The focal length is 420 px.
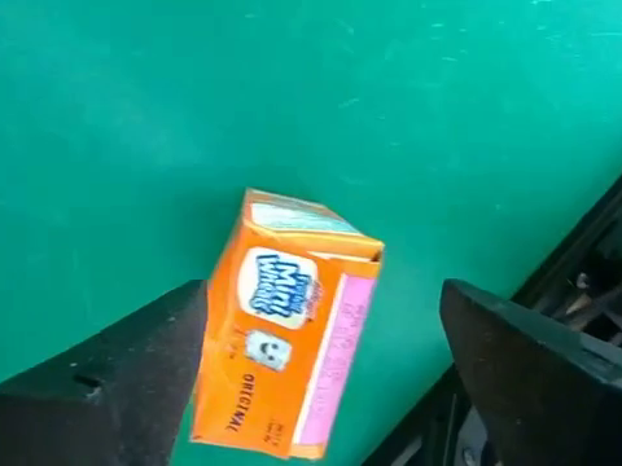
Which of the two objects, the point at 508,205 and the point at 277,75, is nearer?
the point at 277,75

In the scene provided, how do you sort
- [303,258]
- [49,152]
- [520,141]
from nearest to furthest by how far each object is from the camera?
[303,258], [49,152], [520,141]

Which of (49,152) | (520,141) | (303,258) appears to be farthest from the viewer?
(520,141)

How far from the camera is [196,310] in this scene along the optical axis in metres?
0.094

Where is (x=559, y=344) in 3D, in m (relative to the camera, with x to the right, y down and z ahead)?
(0.041, 0.019, 0.072)

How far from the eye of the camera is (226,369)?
0.120m

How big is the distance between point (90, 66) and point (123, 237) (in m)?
0.092

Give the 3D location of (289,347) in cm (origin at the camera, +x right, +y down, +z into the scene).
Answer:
(-0.6, 3.3, 12.1)

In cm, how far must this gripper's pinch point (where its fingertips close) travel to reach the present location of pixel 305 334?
1.8

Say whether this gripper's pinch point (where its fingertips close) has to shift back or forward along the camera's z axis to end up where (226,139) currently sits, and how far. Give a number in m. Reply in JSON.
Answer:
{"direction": "forward", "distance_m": 0.119}

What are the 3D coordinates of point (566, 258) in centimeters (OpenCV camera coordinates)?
(15.4, 1.5, 25.9)

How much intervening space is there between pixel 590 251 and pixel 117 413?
0.883 ft

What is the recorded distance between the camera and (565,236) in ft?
0.864

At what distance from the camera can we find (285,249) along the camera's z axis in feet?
0.382

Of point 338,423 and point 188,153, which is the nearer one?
point 188,153

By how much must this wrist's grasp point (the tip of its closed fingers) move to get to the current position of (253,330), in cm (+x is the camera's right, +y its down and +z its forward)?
(-2.2, 1.0, 0.9)

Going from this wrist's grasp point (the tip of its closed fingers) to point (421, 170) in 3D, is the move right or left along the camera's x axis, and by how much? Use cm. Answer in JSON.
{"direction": "right", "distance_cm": 5.8}

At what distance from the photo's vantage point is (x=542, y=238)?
10.32 inches

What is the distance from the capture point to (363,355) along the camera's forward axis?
263mm

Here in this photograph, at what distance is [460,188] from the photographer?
25.0 centimetres

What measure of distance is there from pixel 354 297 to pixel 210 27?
0.171 metres

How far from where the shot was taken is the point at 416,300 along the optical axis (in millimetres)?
260

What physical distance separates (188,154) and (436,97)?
142mm

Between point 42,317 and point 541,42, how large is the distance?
12.76 inches

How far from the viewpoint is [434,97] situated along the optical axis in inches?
9.41

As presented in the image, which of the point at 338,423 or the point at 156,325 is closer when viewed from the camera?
the point at 156,325

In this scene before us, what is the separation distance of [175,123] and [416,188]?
14.0 centimetres
